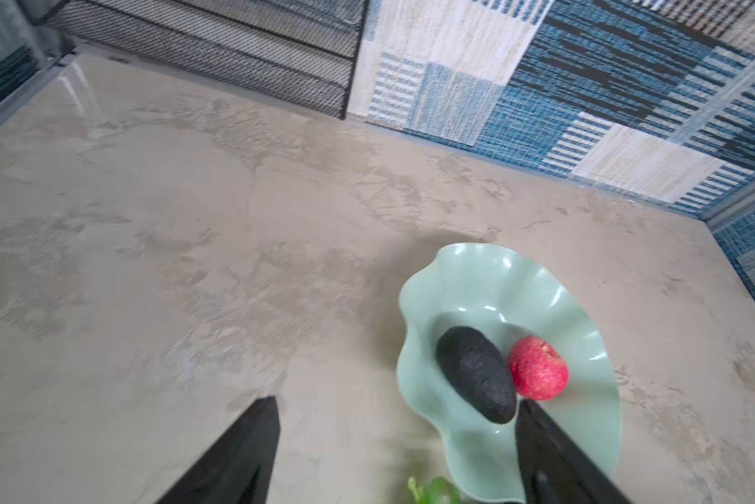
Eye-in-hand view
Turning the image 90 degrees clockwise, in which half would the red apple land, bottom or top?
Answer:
Bottom
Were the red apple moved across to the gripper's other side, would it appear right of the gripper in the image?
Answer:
No
